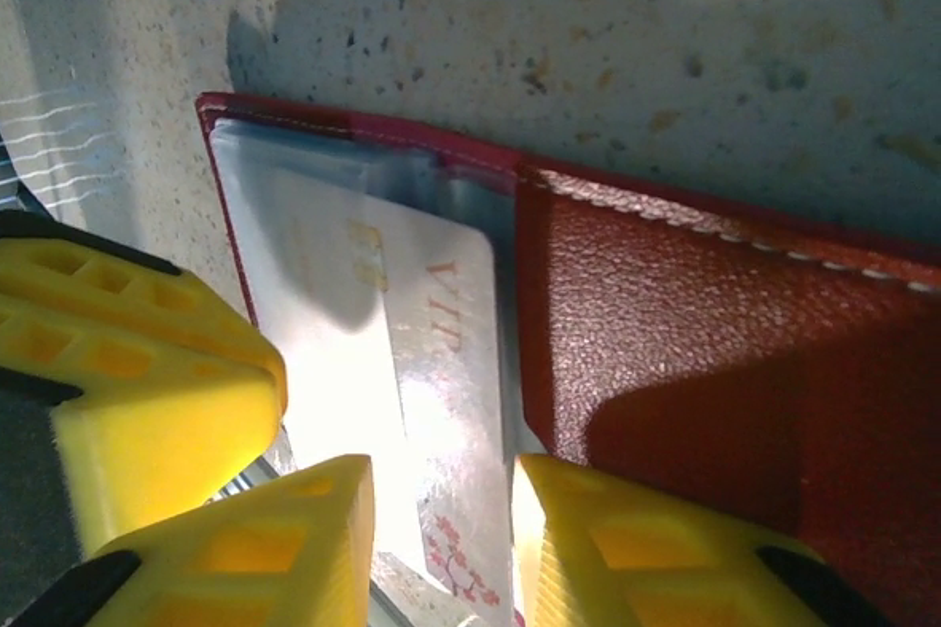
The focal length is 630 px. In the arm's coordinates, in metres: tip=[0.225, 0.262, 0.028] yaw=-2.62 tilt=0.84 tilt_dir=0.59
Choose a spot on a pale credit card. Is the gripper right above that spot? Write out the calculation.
Pale credit card: at (402, 327)
Where the gripper would land: (492, 447)
Offset right in the picture: about -0.020 m
Offset up in the picture: about 0.014 m
Picture right, in the arm's axes = (cos(yaw), sin(yaw)) = (cos(-2.62), sin(-2.62)) = (-0.867, -0.498)
Picture up, in the arm's axes = (-sin(yaw), cos(yaw)) = (0.498, -0.867)
Move = offset right * picture right + offset up * picture up = -0.020 * (-0.867, -0.498) + 0.014 * (0.498, -0.867) = (0.024, -0.002) m
Target = tip + move = (0.225, 0.262) + (0.024, -0.002) = (0.249, 0.260) m
Distance to move = sqrt(0.024^2 + (-0.002)^2) = 0.024 m
Lined up (within 0.02 m)? 0.024 >= 0.02, so no
